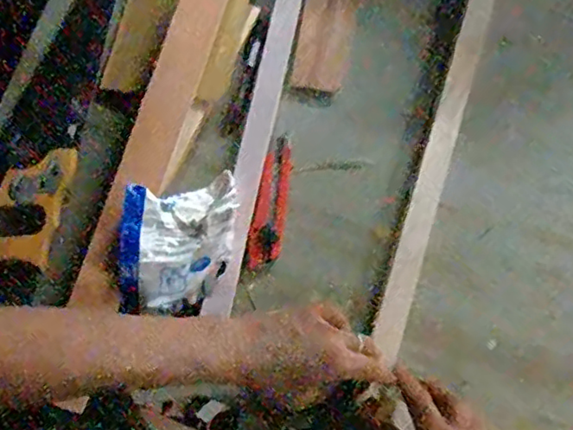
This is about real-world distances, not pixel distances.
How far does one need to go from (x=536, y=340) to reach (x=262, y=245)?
11.34 inches

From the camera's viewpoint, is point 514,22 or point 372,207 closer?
point 372,207

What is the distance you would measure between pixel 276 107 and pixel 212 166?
3.70 inches

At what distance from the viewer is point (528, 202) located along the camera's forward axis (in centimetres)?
67.8

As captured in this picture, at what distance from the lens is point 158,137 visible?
604mm

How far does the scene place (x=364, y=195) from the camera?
0.651 metres

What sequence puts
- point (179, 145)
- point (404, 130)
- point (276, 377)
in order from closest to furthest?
point (276, 377), point (179, 145), point (404, 130)

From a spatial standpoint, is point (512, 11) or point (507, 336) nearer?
point (507, 336)

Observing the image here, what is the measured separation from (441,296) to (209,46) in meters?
0.355

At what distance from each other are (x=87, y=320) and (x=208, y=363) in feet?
0.331

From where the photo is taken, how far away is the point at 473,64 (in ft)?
2.324

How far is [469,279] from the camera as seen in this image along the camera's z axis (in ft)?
2.107

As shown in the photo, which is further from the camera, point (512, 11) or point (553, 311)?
point (512, 11)

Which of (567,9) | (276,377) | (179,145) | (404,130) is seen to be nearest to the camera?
(276,377)

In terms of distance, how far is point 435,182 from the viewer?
653 mm

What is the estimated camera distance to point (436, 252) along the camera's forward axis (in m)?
0.635

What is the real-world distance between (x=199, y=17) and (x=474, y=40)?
308 mm

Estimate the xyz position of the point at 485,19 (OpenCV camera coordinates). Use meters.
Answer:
(0.216, -0.218, 0.728)

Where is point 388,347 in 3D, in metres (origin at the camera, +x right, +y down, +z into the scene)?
(0.093, 0.127, 0.589)

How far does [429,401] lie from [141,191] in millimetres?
324

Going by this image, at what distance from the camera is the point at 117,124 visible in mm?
630

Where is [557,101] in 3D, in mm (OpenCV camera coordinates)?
(290, -123, 724)

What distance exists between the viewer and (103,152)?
622 mm
